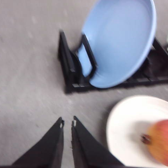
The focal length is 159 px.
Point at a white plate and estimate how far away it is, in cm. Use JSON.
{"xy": [126, 120], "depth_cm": 33.1}
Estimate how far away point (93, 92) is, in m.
0.371
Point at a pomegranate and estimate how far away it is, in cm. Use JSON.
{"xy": [163, 142], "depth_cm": 25.1}
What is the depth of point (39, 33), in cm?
47.7
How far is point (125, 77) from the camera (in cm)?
27.7
